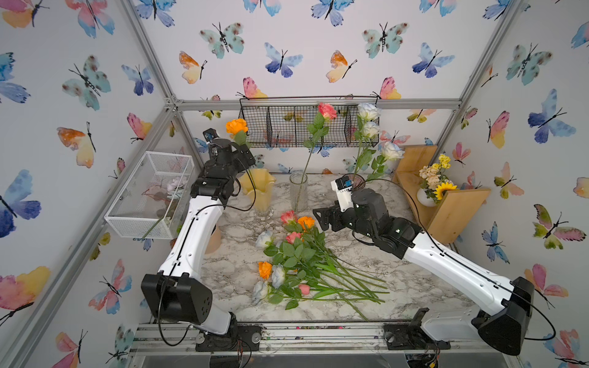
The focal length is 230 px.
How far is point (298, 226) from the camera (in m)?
0.98
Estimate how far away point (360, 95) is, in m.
0.95
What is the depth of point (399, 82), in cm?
91.7
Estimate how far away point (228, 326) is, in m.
0.64
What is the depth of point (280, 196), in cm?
114.0
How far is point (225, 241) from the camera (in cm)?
98.3
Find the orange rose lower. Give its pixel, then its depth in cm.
(265, 268), 86.0 cm
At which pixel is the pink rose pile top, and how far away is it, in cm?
(288, 216), 98.3 cm
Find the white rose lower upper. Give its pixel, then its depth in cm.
(278, 274), 83.5 cm
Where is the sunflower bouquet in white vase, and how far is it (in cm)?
(431, 178), 88.5 cm
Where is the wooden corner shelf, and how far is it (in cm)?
(435, 221), 85.9 cm
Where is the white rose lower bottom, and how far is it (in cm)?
(259, 291), 79.6 cm
